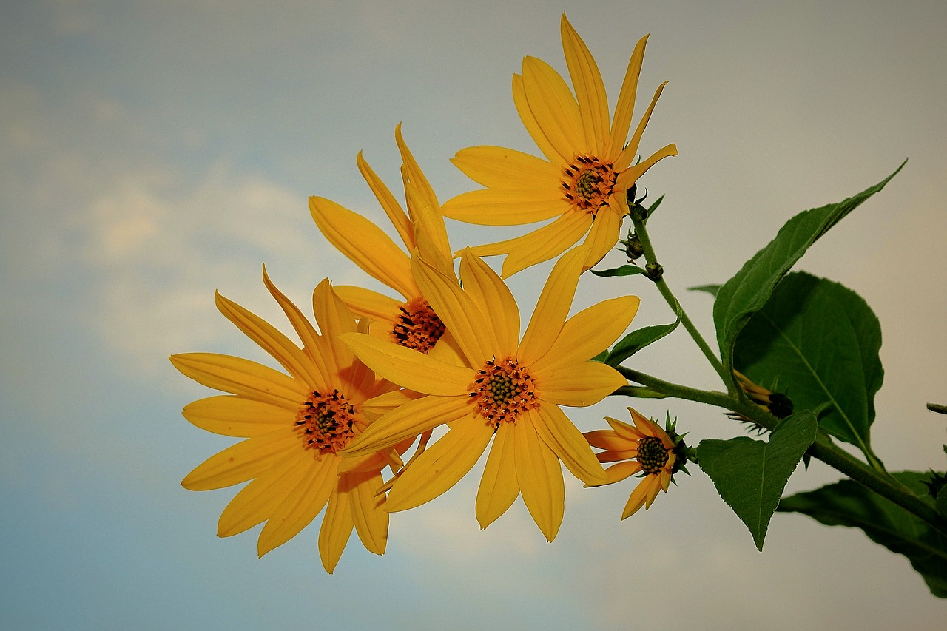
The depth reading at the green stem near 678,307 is 260 millimetres.
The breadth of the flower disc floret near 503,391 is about 15 millimetres.
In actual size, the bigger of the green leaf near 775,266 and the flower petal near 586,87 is the green leaf.
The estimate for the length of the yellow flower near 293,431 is 77 millimetres.
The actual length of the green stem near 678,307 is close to 51 millimetres.
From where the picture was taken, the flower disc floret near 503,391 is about 246 millimetres away.
